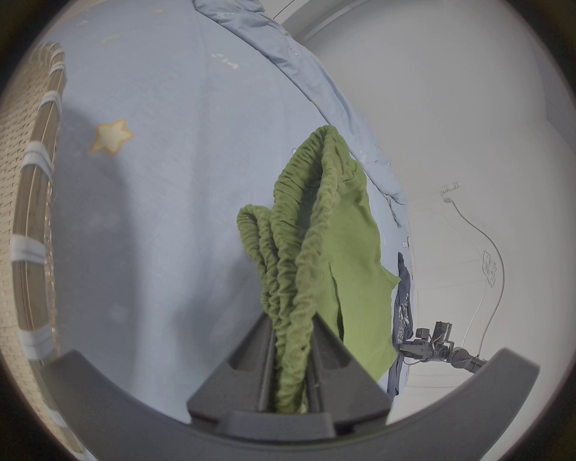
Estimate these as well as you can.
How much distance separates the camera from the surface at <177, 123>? 10.5 centimetres
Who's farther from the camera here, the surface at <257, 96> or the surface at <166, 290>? the surface at <257, 96>
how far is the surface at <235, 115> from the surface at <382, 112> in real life 152.8 centimetres
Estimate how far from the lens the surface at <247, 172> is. 15.1 centimetres
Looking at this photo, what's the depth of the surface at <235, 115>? 15.6 centimetres
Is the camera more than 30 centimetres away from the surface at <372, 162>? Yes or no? yes
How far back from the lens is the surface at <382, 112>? 101.9 centimetres
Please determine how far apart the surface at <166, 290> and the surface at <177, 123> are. 14.2 centimetres
